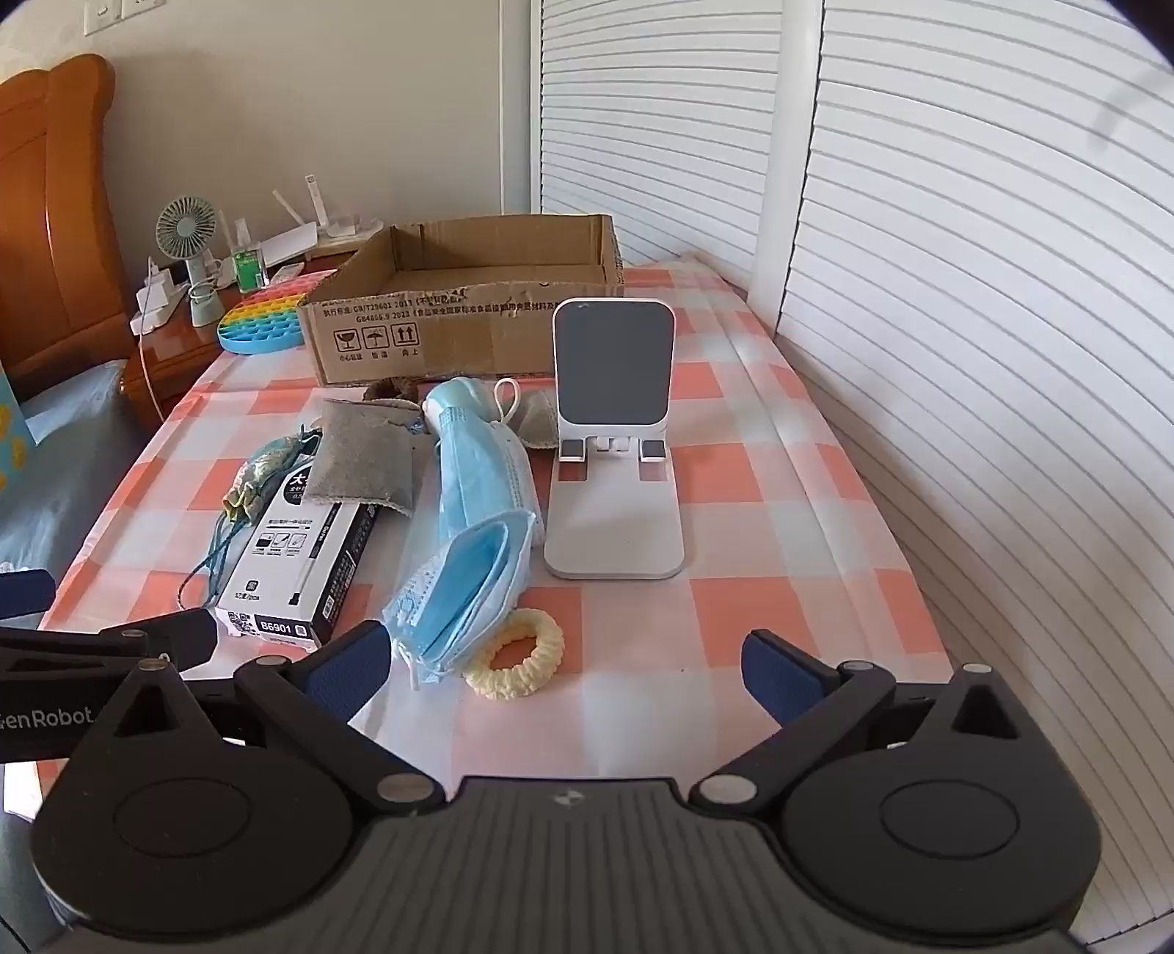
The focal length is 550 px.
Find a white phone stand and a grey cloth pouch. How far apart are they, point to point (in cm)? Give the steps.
White phone stand: at (613, 518), depth ≈ 30.6 cm
Grey cloth pouch: at (365, 455), depth ≈ 31.0 cm
Offset in the image plane ≈ 15.1 cm
Depth offset = 31.0 − 30.6 = 0.4 cm
Distance = √(offset in the image plane² + depth offset²) = √(15.1² + 0.4²) = 15.1 cm
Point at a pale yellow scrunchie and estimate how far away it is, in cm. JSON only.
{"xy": [532, 674], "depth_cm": 22.5}
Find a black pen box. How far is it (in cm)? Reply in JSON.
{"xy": [287, 588], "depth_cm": 25.2}
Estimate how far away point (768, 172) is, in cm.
44.8
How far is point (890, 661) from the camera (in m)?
0.235
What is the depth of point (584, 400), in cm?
31.0
